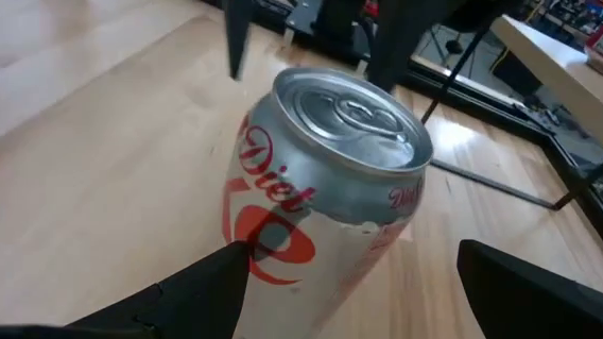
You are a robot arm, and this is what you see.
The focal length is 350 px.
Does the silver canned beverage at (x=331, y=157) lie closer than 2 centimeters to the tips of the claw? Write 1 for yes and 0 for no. 0
